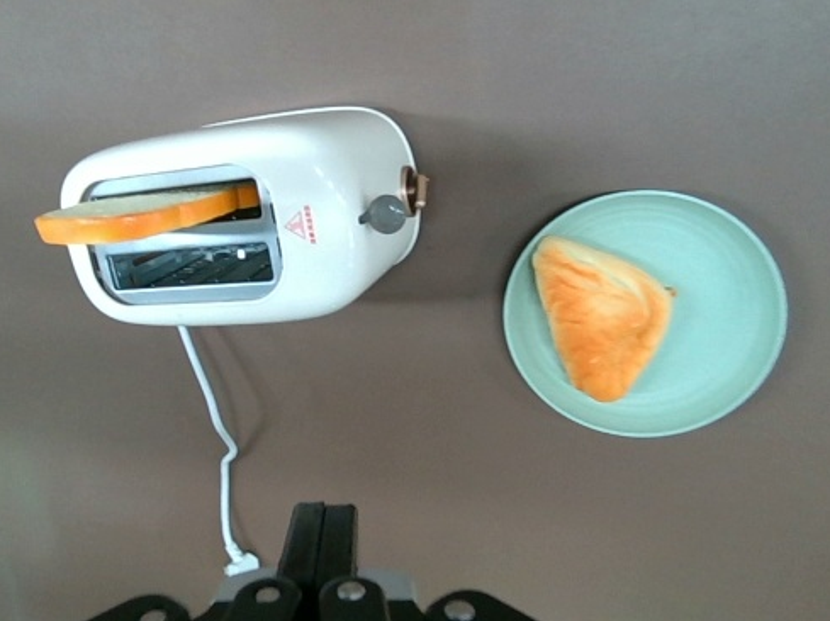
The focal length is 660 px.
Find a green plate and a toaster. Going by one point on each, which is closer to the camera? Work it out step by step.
Green plate: pixel (717, 355), depth ≈ 50.3 cm
Toaster: pixel (328, 216), depth ≈ 39.8 cm
Depths: 39.8 < 50.3
Closer: toaster
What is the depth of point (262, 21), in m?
0.537
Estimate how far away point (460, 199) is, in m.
0.532
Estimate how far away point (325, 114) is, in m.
0.473
